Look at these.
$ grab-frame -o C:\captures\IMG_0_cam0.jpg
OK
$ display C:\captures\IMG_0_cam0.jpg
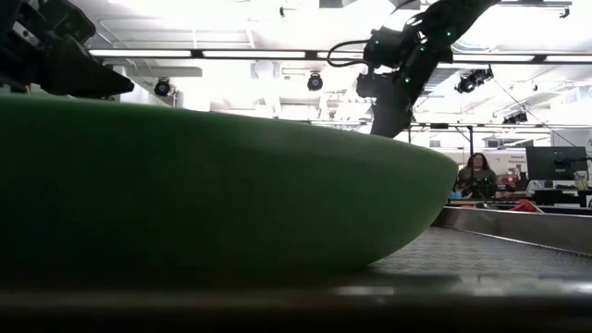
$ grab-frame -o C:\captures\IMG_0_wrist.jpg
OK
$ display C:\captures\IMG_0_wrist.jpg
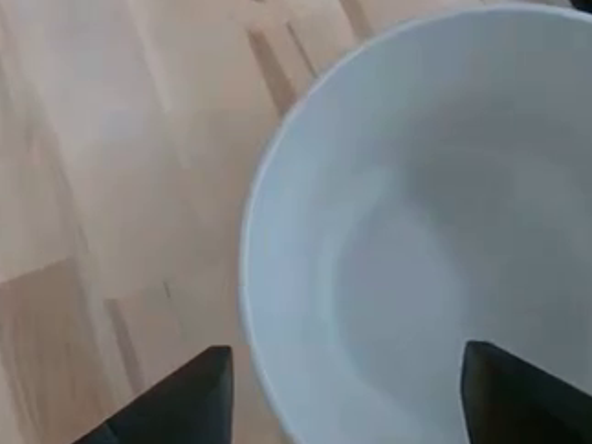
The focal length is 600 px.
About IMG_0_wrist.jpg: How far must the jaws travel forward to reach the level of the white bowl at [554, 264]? The white bowl at [554, 264]: 12.9cm.
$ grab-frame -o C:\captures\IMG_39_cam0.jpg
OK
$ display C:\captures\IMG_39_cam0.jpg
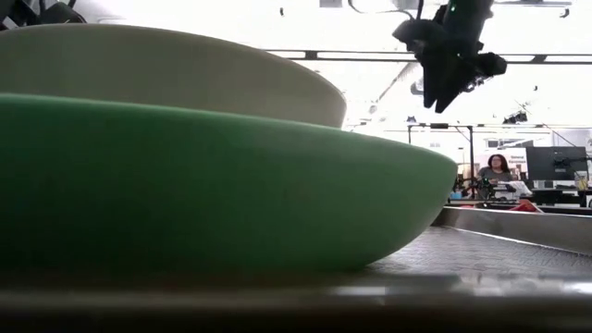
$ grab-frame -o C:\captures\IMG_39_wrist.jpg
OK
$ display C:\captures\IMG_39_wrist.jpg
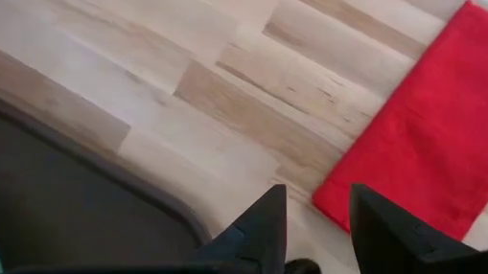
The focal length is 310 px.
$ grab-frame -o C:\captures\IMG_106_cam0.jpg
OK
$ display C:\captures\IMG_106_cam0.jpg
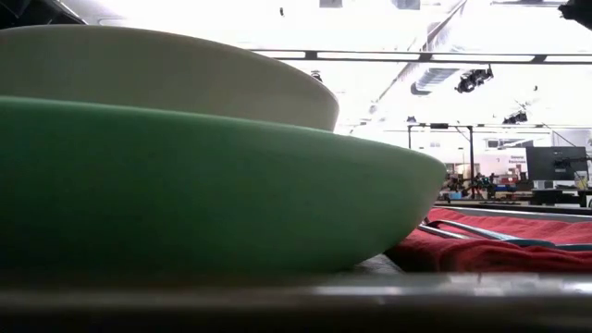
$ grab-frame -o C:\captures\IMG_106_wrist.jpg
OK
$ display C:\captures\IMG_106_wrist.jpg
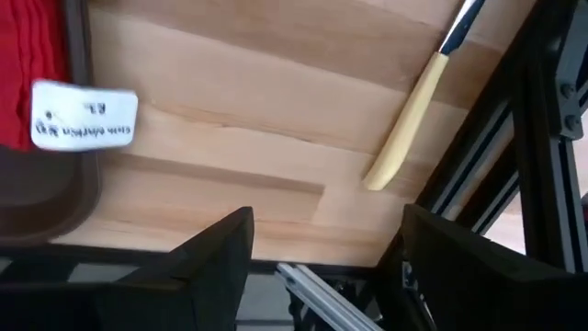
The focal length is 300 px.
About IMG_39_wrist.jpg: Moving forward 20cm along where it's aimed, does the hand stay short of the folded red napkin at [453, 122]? no
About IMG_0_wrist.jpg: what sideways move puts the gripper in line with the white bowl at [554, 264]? It comes to 9.7cm right.
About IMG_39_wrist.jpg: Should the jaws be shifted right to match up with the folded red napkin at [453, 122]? yes
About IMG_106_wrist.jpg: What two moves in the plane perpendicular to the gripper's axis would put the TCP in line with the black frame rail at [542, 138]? Shift it 13.7cm right and 0.9cm up.
